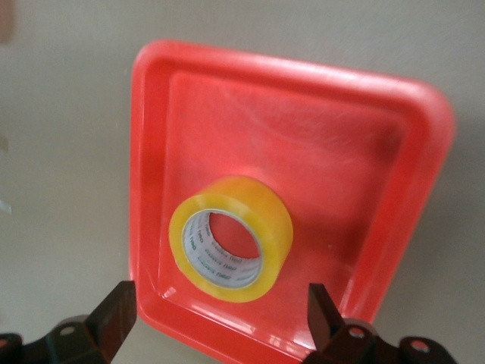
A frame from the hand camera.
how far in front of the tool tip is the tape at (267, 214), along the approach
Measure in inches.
3.6
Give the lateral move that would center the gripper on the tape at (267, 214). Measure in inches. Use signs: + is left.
-1.2
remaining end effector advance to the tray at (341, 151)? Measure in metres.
0.098
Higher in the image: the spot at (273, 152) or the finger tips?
the spot at (273, 152)
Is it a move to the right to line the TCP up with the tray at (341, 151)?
yes
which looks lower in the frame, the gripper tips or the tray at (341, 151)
the gripper tips
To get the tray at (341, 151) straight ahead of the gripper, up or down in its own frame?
up
